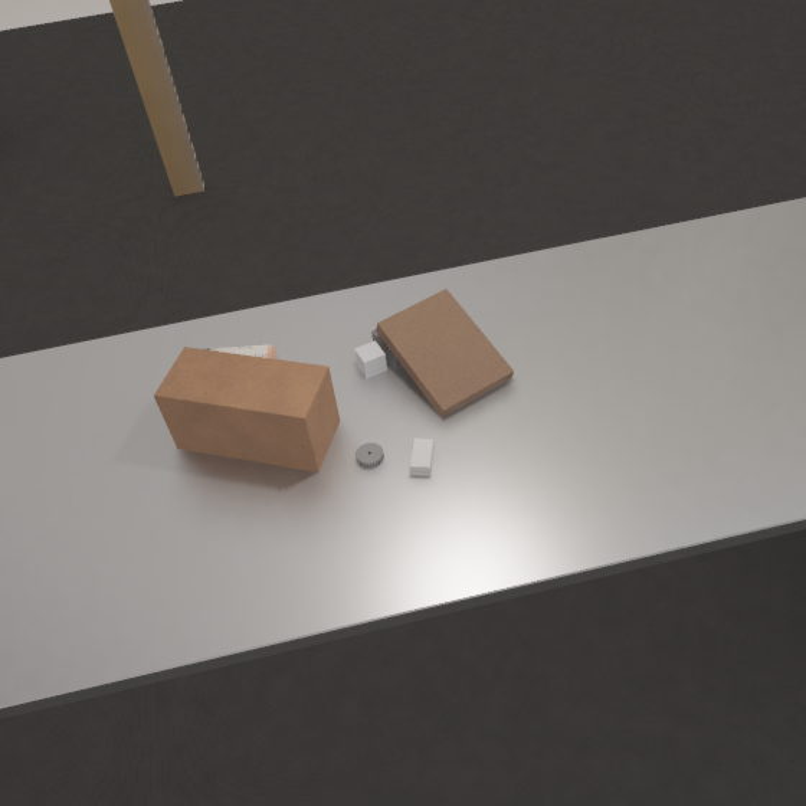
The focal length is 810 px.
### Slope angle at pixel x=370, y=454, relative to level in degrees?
1°.

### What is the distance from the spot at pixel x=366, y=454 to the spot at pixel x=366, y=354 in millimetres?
187 millimeters.

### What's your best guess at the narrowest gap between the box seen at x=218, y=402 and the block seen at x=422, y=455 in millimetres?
127 millimeters.

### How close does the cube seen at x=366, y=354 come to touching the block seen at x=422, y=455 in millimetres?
167 millimeters.

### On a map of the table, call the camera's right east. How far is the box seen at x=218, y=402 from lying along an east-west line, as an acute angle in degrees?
15°.

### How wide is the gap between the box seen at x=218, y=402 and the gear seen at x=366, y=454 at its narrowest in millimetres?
47 millimeters.

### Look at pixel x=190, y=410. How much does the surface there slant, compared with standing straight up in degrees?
0°.

